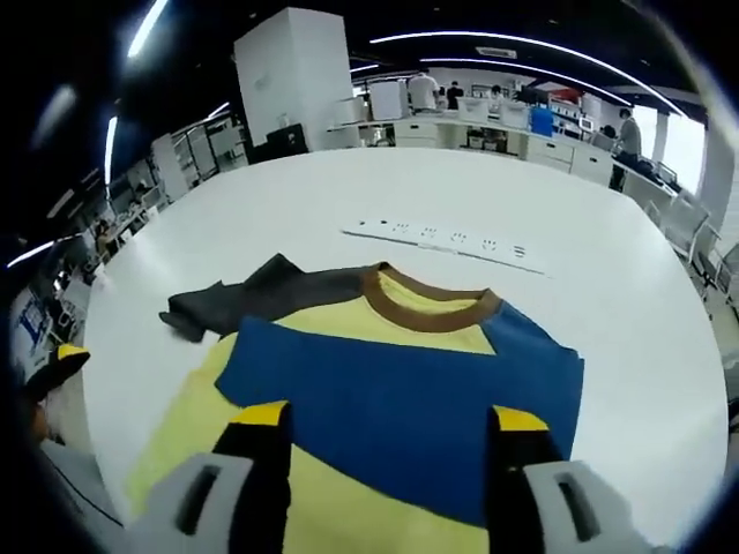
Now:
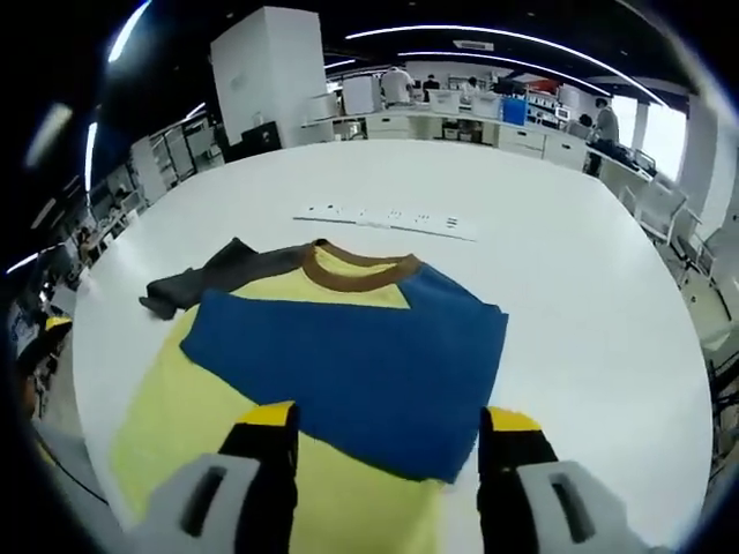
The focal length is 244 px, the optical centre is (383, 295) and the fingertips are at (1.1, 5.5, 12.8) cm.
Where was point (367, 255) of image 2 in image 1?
[437, 286]
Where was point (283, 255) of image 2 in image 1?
[338, 278]
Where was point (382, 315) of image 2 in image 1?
[465, 362]
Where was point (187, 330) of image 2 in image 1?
[223, 365]
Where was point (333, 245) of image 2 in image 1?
[396, 270]
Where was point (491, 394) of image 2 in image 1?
[571, 446]
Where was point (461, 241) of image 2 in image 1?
[530, 274]
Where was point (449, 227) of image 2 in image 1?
[518, 257]
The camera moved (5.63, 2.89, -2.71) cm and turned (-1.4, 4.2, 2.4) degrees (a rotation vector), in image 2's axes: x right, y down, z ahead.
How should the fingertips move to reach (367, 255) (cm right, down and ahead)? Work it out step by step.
Same point in image 1: (437, 286)
Lens distortion: small
With the camera's turn undone = (437, 286) rotated by (1.4, -4.2, -2.4) degrees = (418, 278)
Parallax in x = 418 - 367 = 51 px
Pixels from centre = 418 - 383 = 35 px
Depth = (focal length × move right - pixels from centre × move ahead) / parallax = (244 × 5.63 - 35 × (-2.71)) / 51 = (1373.72 - (-94.85)) / 51 = 1468.57 / 51 = 28.8 cm
Right of the camera = (x - centre x) × depth / focal length = (367 - 383) × 28.8 / 244 = -1.9 cm
Down from the camera = (y - centre y) × depth / focal length = (255 - 295) × 28.8 / 244 = -4.7 cm
From the fingertips = (right, down, depth) - fingertips = (-1.9, -4.7, 28.8) - (1.1, 5.5, 12.8) = (-3.0, -10.2, 16.0) cm
Would the fingertips close on that exact spot? no
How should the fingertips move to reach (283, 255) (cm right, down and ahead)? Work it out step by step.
Same point in image 1: (338, 278)
Lens distortion: too large to triangulate
Depth by eye ≈ 29.4 cm
Right of the camera ≈ -12.9 cm
Down from the camera ≈ -5.2 cm
From the fingertips = (right, down, depth) - fingertips = (-12.9, -5.2, 29.4) - (1.1, 5.5, 12.8) = (-14.0, -10.7, 16.6) cm
Would the fingertips close on that exact spot? no
